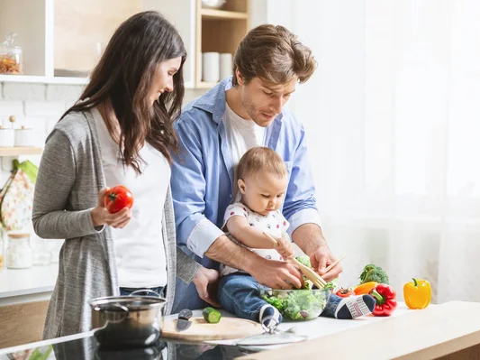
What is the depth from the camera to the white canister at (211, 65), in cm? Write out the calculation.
Edge pixels: (211, 51), (210, 82)
True size across the view: about 14.9 cm
Size in the image = sqrt((211 - 210)^2 + (82 - 51)^2) = 31 px
Focal length: about 790 px
Distance = focal length * true size / size in the image = 790 * 14.9 / 31 = 379.7 cm
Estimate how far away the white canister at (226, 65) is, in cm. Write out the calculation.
Edge pixels: (226, 53), (226, 77)
True size across the view: about 12.2 cm
Size in the image = 77 - 53 = 24 px
Distance = focal length * true size / size in the image = 790 * 12.2 / 24 = 401.6 cm
